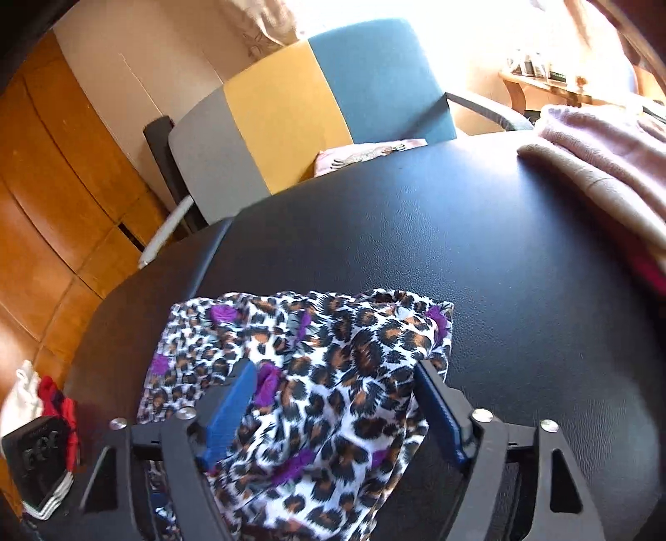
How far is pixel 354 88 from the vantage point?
0.67m

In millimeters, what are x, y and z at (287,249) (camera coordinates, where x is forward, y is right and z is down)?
(279, -49, -44)

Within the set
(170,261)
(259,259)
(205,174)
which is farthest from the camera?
(205,174)

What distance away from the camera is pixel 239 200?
40.68 inches

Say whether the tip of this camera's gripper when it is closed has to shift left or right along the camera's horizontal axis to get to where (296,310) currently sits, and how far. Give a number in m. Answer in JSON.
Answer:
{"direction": "left", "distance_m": 0.028}

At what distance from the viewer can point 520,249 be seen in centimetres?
15.0

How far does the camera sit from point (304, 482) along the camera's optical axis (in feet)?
0.34

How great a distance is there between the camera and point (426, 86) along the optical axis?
613 mm

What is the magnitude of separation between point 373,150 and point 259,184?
0.52 m

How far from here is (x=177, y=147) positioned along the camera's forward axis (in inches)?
34.09

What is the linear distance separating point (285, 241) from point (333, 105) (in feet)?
2.37

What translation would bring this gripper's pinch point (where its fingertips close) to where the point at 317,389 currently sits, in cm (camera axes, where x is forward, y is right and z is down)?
(0.8, -0.9, 2.0)

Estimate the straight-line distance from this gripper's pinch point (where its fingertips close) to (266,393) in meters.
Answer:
0.05

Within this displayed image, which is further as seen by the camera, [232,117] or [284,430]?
[232,117]

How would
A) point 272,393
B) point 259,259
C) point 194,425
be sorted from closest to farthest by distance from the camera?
point 194,425
point 272,393
point 259,259

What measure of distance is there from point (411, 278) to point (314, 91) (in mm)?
852

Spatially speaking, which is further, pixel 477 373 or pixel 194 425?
pixel 477 373

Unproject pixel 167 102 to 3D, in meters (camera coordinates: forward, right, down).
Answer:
(0.829, -0.834, -0.945)

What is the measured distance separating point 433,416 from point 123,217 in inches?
62.53

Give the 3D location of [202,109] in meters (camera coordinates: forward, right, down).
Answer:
(0.743, -0.523, -0.724)

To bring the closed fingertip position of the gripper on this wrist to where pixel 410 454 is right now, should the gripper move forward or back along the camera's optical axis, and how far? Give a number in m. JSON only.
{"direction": "back", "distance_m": 0.028}

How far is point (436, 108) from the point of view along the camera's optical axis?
661 mm

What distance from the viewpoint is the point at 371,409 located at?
0.375ft

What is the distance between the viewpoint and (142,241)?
3.795 ft

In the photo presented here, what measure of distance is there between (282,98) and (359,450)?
988 millimetres

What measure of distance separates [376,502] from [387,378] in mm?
65

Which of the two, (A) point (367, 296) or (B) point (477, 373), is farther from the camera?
(A) point (367, 296)
